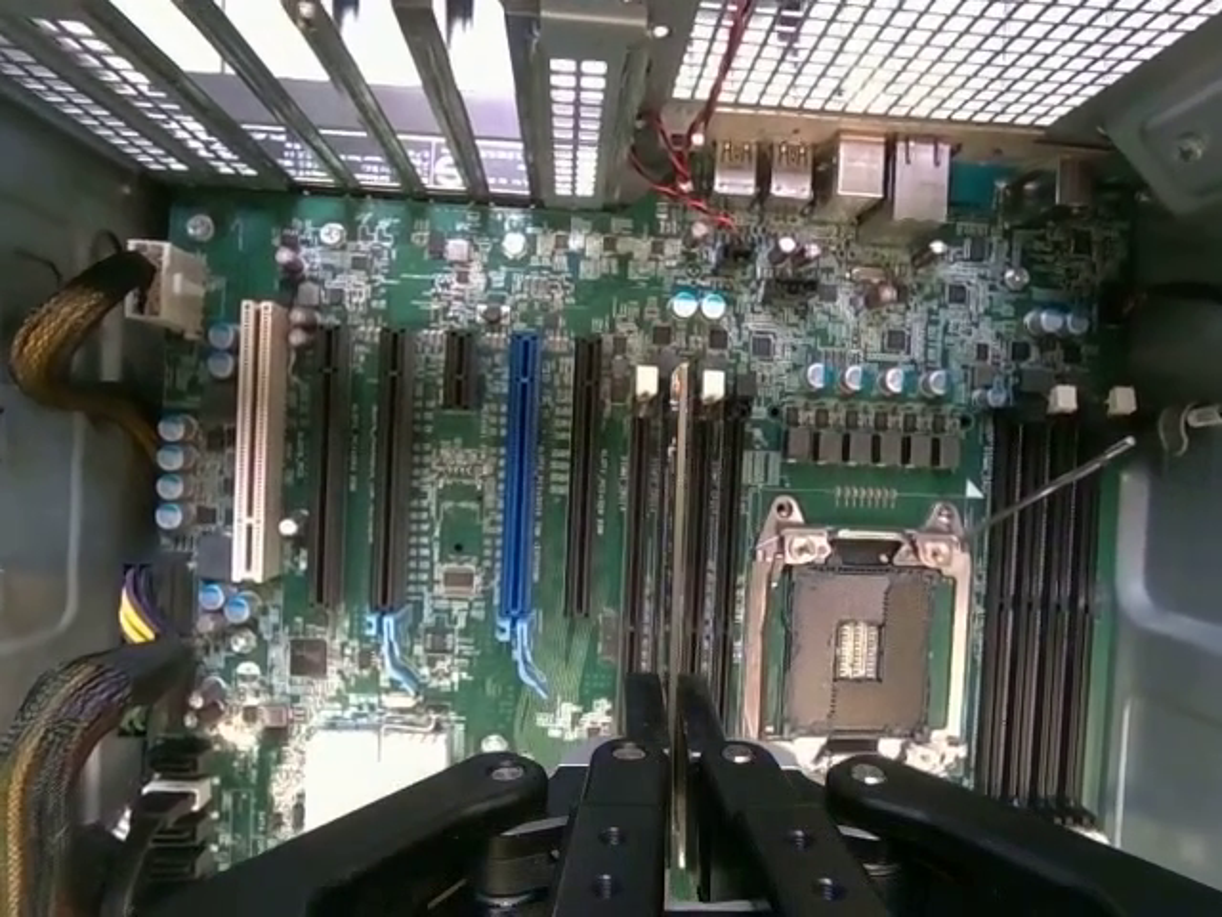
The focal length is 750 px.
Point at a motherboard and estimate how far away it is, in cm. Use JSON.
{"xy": [493, 459], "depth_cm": 24.5}
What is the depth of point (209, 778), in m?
0.240
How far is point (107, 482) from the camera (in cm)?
22.2
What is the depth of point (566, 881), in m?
0.075
